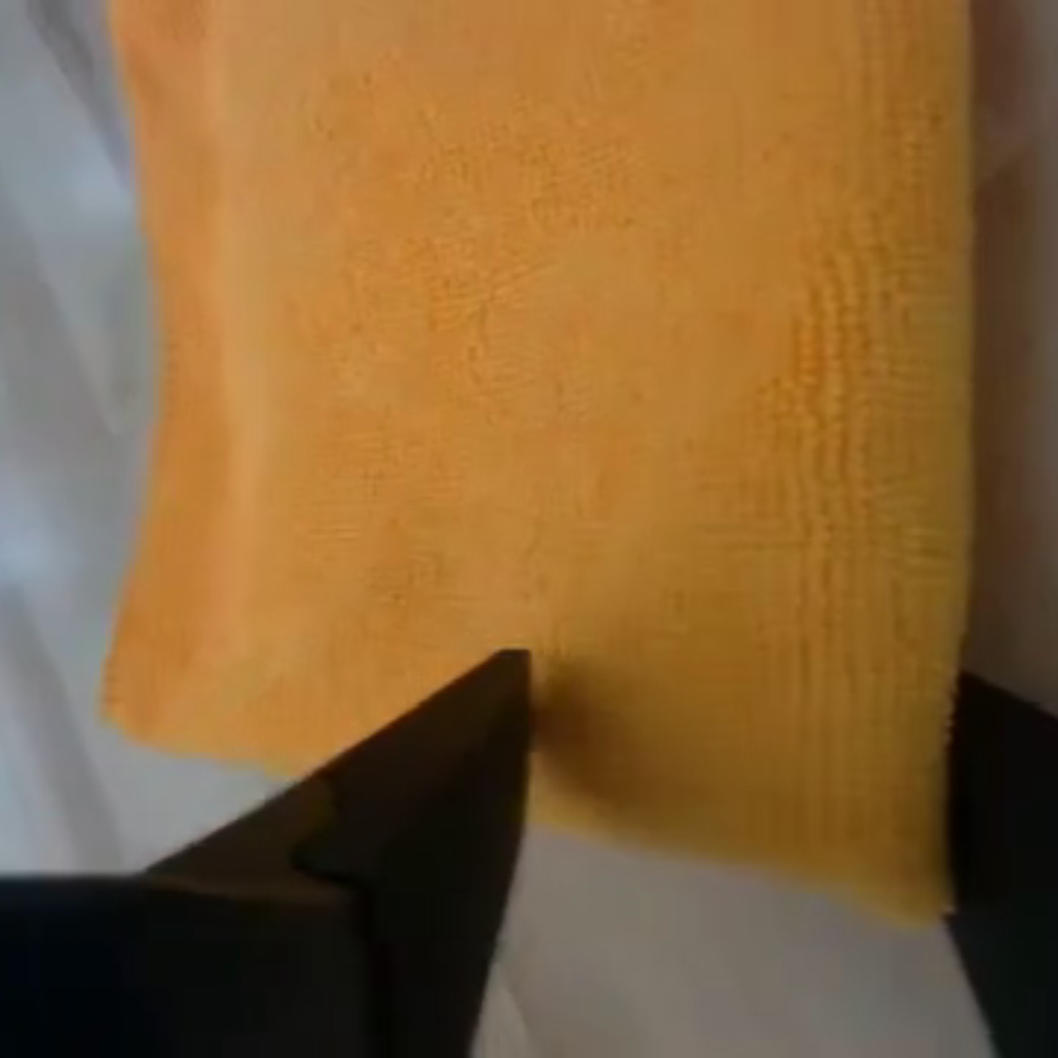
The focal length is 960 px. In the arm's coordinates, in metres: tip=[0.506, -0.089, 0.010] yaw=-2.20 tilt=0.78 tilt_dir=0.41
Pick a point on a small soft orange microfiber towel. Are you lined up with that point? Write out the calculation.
Small soft orange microfiber towel: pixel (559, 233)
Where the gripper would land if lowered straight down: (735, 704)
Gap right in the image ≈ -0.020 m
Gap up in the image ≈ 0.056 m
Image right, in the arm's axes = (cos(yaw), sin(yaw)) = (cos(-2.20), sin(-2.20)) = (-0.589, -0.808)
Image up, in the arm's axes = (-sin(yaw), cos(yaw)) = (0.808, -0.589)
Move = gap right · image right + gap up · image up = -0.020 · (-0.589, -0.808) + 0.056 · (0.808, -0.589) = (0.057, -0.017) m
New position = tip + move = (0.506, -0.089) + (0.057, -0.017) = (0.563, -0.106) m
Distance to move = √(0.057² + (-0.017)²) = 0.059 m
Lined up (within 0.02 m)? 0.059 ≥ 0.02, so no
